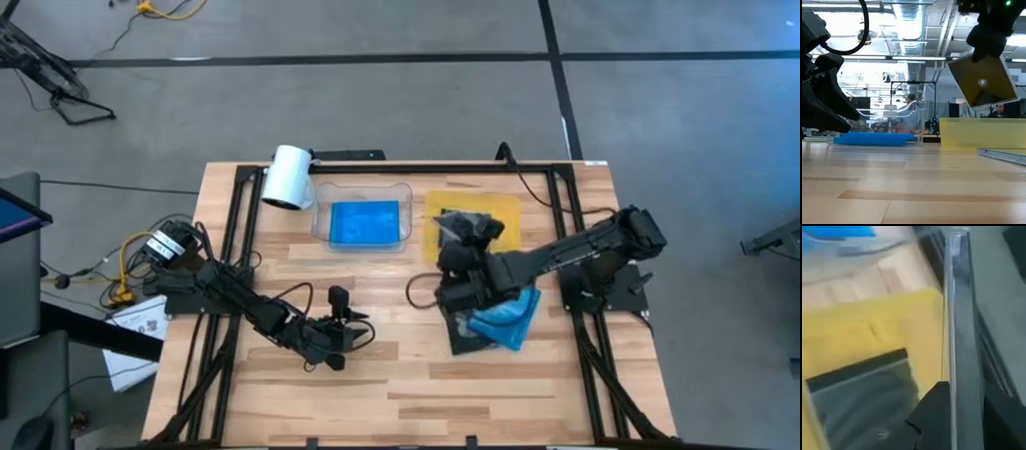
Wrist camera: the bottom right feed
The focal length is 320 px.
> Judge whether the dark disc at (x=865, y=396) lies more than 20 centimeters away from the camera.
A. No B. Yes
B. Yes
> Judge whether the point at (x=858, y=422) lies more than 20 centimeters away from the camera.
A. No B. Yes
B. Yes
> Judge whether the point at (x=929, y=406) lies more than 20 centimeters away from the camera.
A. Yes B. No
B. No
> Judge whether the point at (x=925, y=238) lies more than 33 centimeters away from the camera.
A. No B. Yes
B. Yes
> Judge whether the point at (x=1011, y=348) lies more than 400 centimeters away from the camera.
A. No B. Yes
A. No
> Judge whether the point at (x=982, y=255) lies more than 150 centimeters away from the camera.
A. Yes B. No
A. Yes
